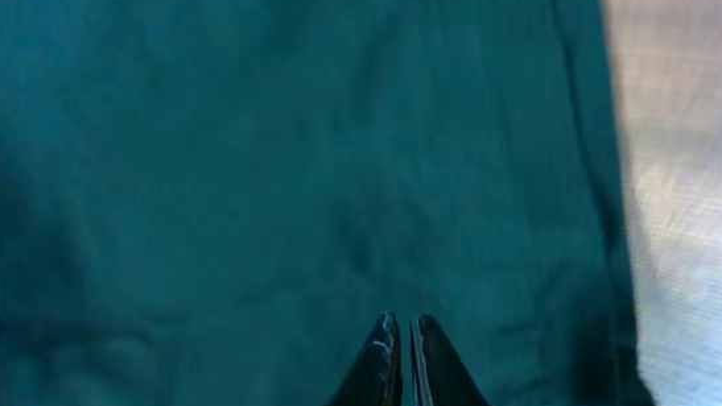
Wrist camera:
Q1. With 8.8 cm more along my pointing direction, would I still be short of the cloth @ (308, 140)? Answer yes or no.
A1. Yes.

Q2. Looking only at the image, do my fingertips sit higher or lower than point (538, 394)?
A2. Higher.

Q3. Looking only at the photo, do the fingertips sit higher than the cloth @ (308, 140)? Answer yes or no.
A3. No.

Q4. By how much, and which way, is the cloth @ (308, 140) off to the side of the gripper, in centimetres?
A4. Left by 5.2 cm.

